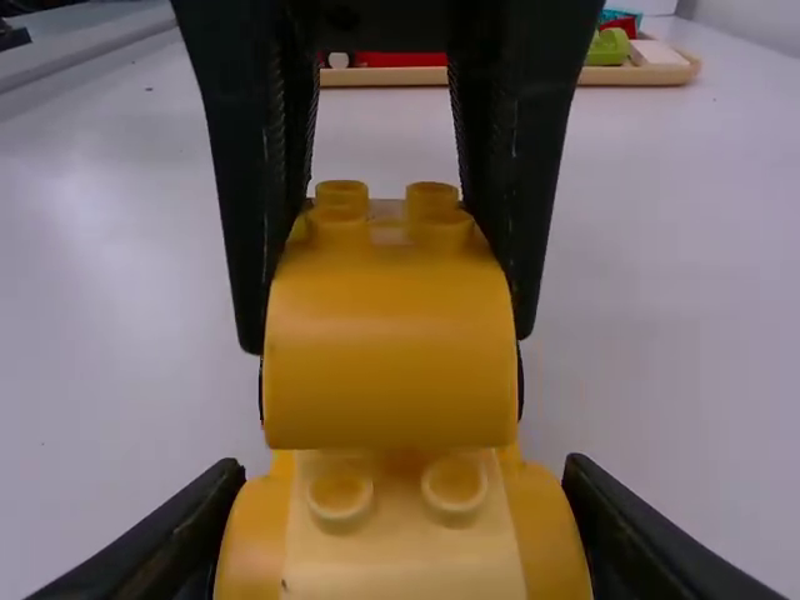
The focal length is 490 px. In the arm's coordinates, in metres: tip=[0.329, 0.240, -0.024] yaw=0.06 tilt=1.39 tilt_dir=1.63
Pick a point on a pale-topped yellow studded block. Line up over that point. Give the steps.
Pale-topped yellow studded block: at (400, 555)
Where the gripper would land: (405, 485)
Gap right in the image ≈ 0.000 m
Gap up in the image ≈ -0.022 m
Image right, in the arm's axes = (cos(yaw), sin(yaw)) = (cos(0.06), sin(0.06)) = (0.998, 0.060)
Image up, in the arm's axes = (-sin(yaw), cos(yaw)) = (-0.060, 0.998)
Move = gap right * image right + gap up * image up = 0.000 * (0.998, 0.060) + (-0.022) * (-0.060, 0.998) = (0.001, -0.022) m
Target = tip + move = (0.329, 0.240) + (0.001, -0.022) = (0.330, 0.218) m
Length of the move = sqrt(0.001^2 + (-0.022)^2) = 0.022 m
Lined up to begin with (within 0.02 m)? 0.022 >= 0.02, so no
